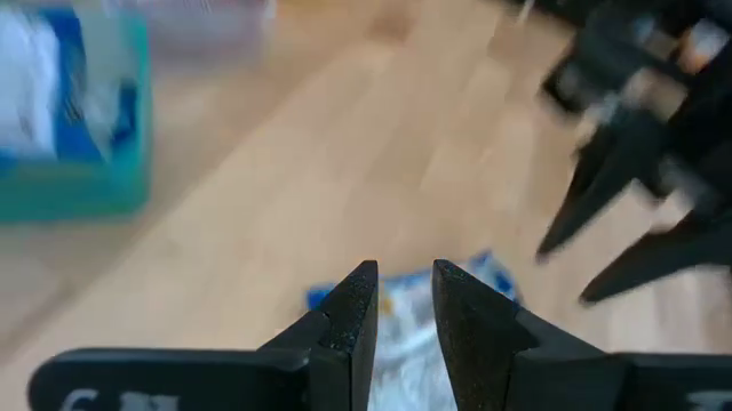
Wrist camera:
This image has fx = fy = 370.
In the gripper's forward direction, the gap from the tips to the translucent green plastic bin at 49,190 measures 94 mm.
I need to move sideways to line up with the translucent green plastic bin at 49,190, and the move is 185 mm to the left.
